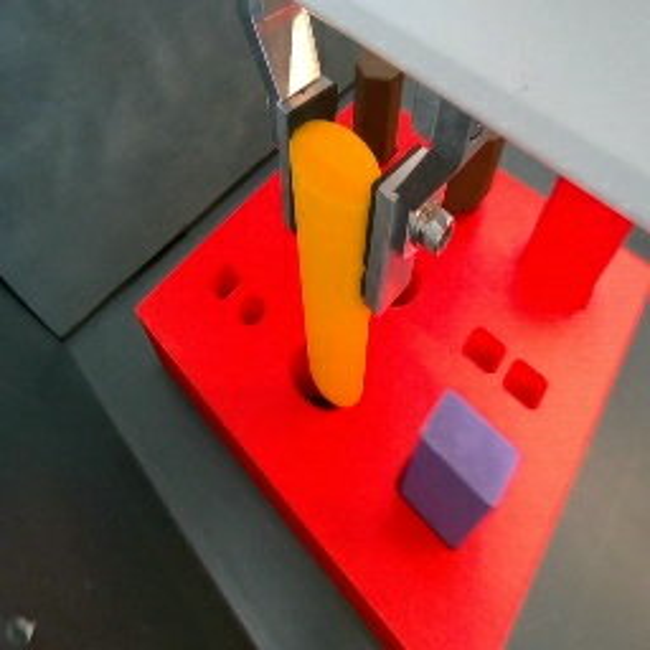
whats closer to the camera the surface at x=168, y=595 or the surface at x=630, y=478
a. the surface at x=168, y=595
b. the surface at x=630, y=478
a
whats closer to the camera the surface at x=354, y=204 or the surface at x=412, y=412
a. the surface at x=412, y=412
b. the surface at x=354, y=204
b
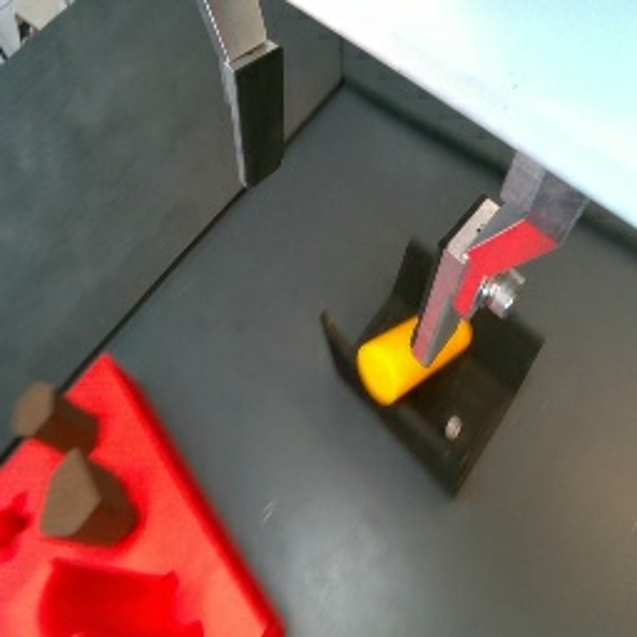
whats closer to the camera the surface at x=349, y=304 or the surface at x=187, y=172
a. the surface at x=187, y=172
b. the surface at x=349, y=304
b
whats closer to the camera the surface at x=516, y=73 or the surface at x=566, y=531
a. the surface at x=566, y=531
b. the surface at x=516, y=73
b
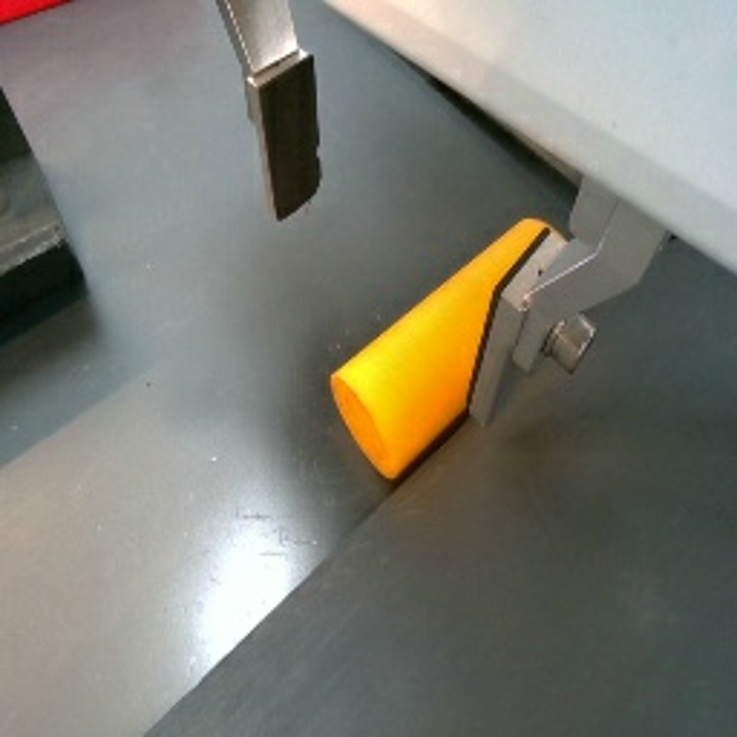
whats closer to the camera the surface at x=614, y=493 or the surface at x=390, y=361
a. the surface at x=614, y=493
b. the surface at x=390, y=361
a
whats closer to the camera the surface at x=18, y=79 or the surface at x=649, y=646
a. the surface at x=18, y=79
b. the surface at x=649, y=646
b
